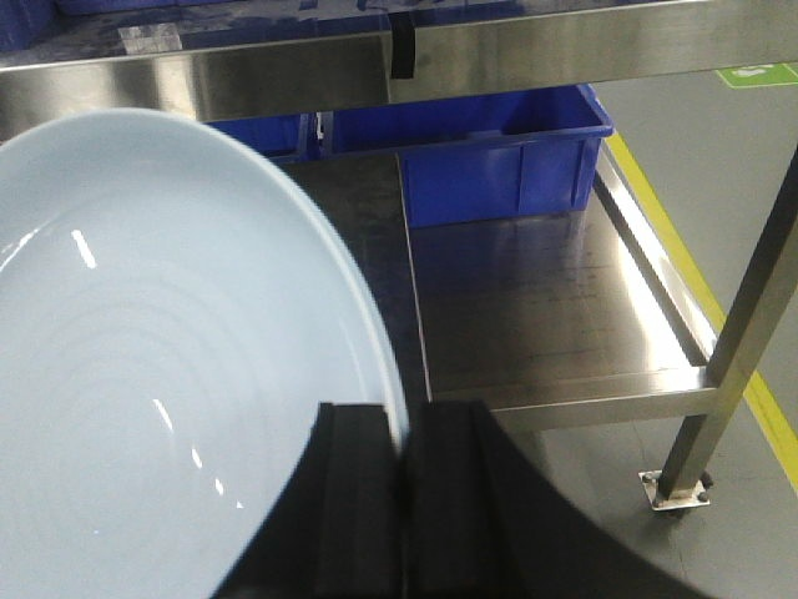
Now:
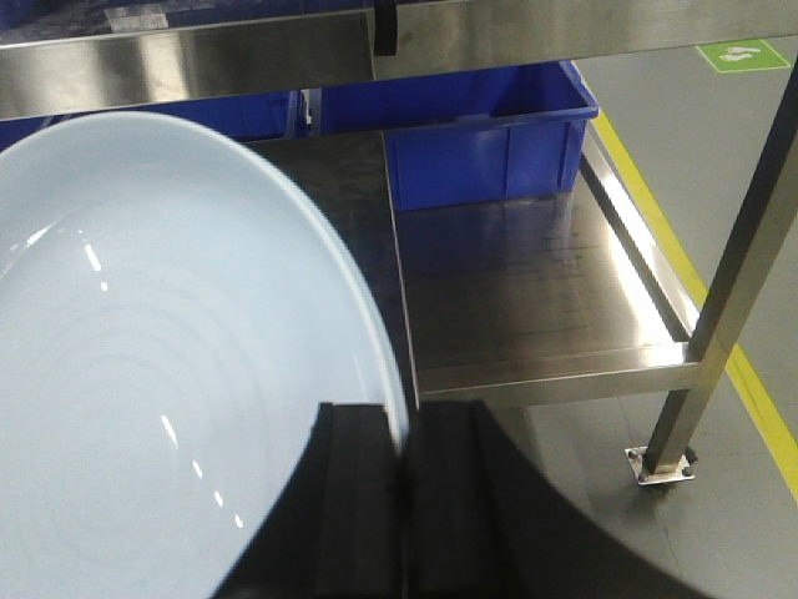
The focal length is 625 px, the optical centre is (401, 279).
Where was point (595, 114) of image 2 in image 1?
[609, 132]
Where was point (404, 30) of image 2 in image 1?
[422, 53]
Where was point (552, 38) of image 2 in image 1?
[569, 61]
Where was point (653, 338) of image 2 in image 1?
[670, 362]
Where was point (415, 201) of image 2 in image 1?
[427, 218]
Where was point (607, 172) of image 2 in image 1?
[621, 190]
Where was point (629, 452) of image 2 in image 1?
[642, 476]
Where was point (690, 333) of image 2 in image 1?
[708, 358]
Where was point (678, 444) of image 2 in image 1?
[694, 470]
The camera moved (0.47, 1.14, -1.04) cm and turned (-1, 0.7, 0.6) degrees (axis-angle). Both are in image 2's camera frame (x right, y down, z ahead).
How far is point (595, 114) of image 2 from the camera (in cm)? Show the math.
Same point in image 1: (609, 132)
Lens distortion: small
With the camera's turn undone = (609, 132) rotated by (1, -0.7, -0.6) degrees = (600, 119)
Disparity in x = 600 − 595 = 5 px, too small to triangulate
Depth by eye ≈ 103.1 cm
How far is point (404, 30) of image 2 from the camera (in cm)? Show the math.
Same point in image 1: (422, 53)
Lens distortion: small
With the camera's turn undone = (422, 53) rotated by (1, -0.7, -0.6) degrees = (412, 40)
Disparity in y = 40 − 30 = 10 px
Pixels from centre = 40 − 279 = -239 px
Depth = (focal length × move down − pixels from centre × move ahead) / disparity = (625 × 1.14 − (-239) × (-1.04)) / 10 = (712.5 − 248.56) / 10 = 463.94 / 10 = 46.4 cm
